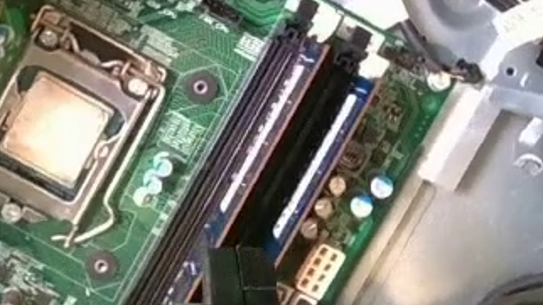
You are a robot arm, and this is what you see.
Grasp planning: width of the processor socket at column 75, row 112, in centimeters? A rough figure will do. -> 5 centimeters.
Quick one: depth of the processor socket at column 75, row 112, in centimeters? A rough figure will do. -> 24 centimeters.
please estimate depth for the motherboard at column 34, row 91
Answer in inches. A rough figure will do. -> 9 inches.
